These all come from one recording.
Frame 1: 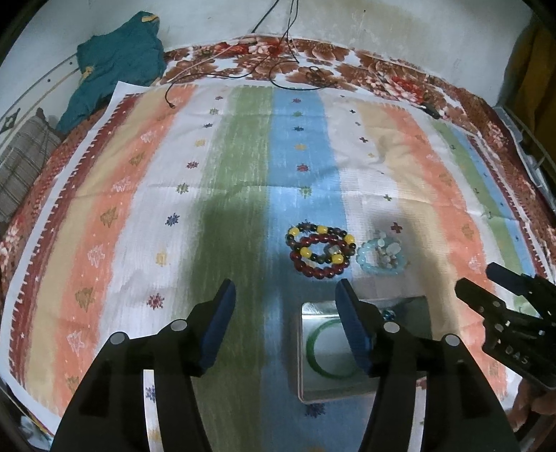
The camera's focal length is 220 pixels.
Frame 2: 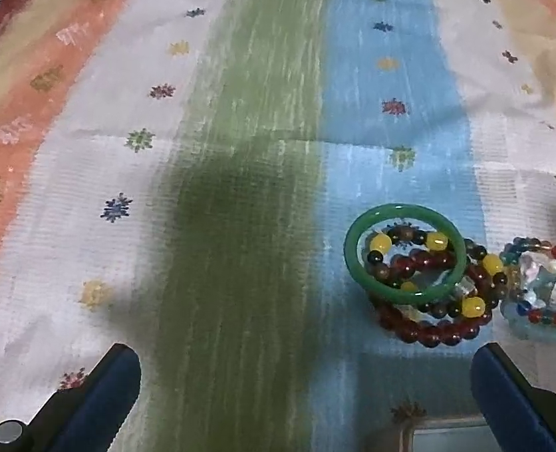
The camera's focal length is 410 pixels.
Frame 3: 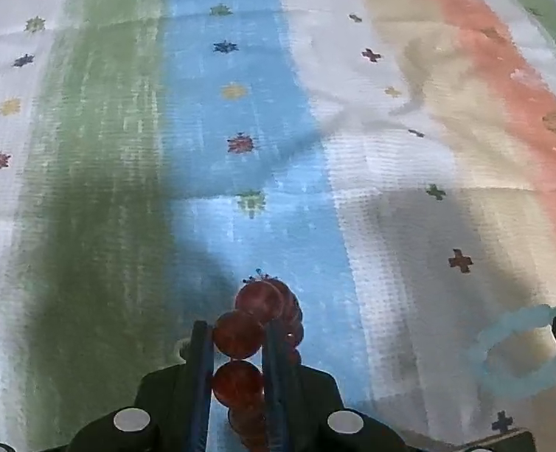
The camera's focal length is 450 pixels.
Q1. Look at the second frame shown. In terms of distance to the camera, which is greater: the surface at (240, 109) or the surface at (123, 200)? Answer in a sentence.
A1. Comparing the surface at (240, 109) with the surface at (123, 200), the object at greater depth is the surface at (240, 109).

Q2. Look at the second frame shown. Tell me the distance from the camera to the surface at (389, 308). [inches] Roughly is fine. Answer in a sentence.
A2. The image puts the surface at (389, 308) at a depth of 9 in.

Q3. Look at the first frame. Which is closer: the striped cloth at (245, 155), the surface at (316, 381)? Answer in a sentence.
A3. Of the striped cloth at (245, 155) and the surface at (316, 381), nearest the camera position is the surface at (316, 381).

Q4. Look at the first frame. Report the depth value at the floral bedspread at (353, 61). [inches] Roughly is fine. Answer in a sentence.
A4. The depth of the floral bedspread at (353, 61) is 25 in.

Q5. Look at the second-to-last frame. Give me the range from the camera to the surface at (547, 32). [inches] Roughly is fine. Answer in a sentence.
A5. The estimated depth of the surface at (547, 32) from the camera is 15 in.

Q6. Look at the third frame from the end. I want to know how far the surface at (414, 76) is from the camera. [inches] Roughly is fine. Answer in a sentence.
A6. The surface at (414, 76) lies at roughly 25 in from the camera.

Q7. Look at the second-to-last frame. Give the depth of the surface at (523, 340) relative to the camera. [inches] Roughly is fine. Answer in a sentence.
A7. The surface at (523, 340) sits 9 in from the camera.

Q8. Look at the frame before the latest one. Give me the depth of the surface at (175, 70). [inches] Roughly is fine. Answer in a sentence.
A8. The image puts the surface at (175, 70) at a depth of 13 in.

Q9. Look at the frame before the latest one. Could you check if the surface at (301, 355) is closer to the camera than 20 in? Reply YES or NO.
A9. YES

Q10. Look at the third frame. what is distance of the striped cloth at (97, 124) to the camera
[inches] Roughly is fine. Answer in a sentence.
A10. Measured from the camera, the striped cloth at (97, 124) is 13 in away.

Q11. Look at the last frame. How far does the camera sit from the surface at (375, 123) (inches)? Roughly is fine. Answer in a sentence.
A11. The estimated depth of the surface at (375, 123) from the camera is 14 in.

